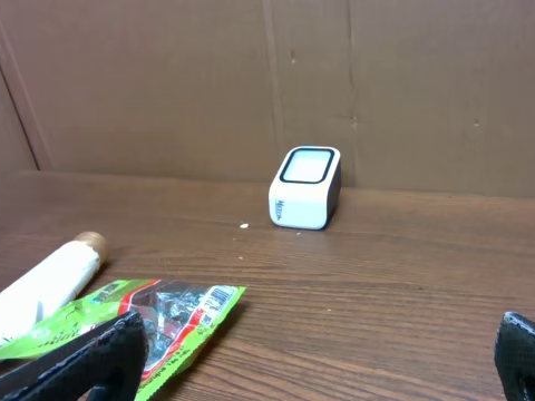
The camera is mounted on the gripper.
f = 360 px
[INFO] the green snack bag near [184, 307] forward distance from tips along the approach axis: 8.0 in
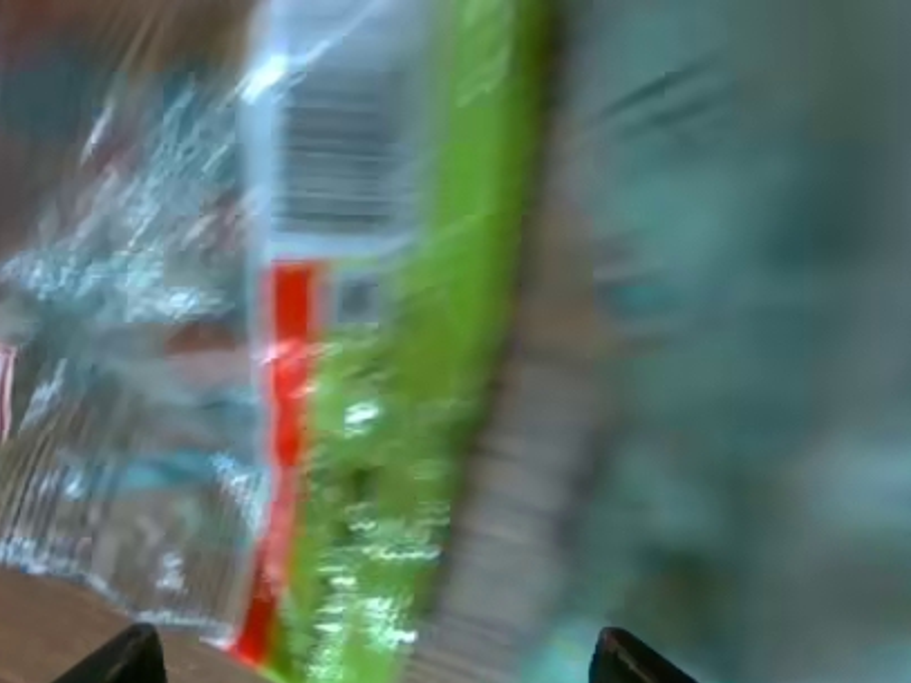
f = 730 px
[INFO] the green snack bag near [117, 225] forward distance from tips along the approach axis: 1.6 in
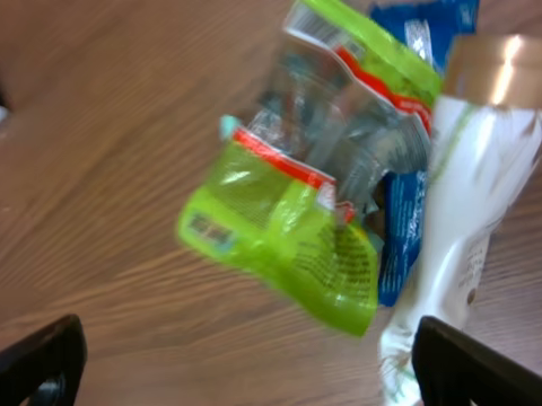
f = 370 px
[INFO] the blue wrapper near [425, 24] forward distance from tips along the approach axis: 5.9 in
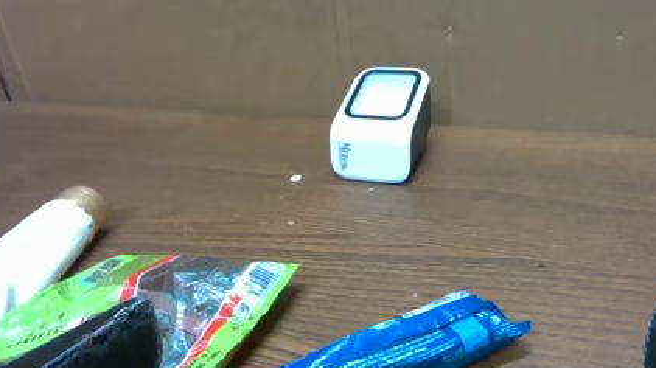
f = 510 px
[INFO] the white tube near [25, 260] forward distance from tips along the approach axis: 9.5 in
